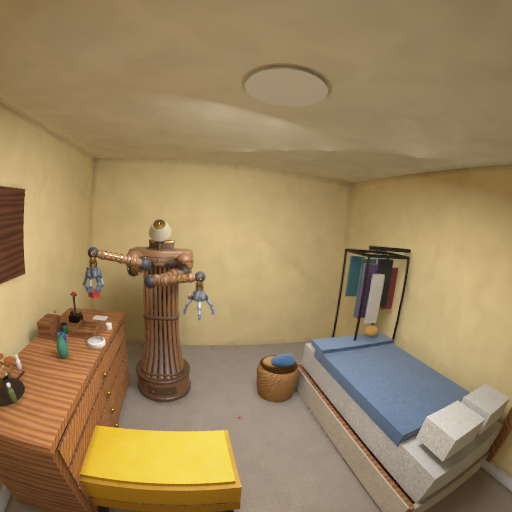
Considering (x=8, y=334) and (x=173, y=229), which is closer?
(x=8, y=334)

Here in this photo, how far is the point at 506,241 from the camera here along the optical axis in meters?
1.50

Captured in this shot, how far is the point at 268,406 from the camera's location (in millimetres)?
2453

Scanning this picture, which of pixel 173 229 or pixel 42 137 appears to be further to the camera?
pixel 173 229

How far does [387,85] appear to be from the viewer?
996 mm

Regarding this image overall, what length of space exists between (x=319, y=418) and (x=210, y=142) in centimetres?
287.0

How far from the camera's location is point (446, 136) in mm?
1376

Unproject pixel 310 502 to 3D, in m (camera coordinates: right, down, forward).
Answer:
(0.386, 1.744, 1.275)

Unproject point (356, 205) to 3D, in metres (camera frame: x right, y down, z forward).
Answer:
(1.521, -0.764, 3.774)

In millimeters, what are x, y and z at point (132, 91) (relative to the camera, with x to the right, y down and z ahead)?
(-731, -974, 1244)

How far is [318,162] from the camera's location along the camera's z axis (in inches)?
113.47

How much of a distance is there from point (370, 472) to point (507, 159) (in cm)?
259.4

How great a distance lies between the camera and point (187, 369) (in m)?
2.56

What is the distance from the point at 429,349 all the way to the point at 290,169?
2828 millimetres

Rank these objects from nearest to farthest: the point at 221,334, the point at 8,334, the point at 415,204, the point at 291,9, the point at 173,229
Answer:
the point at 291,9
the point at 8,334
the point at 415,204
the point at 173,229
the point at 221,334

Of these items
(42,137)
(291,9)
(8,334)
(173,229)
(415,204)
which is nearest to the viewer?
(291,9)

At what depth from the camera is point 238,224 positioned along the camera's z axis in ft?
11.73

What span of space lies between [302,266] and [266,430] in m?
2.40

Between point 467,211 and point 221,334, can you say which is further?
point 221,334

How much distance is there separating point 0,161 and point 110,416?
2.07 meters

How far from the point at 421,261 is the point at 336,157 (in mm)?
1453

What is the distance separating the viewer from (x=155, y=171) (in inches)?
126.10

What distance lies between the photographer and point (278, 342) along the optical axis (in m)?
4.00
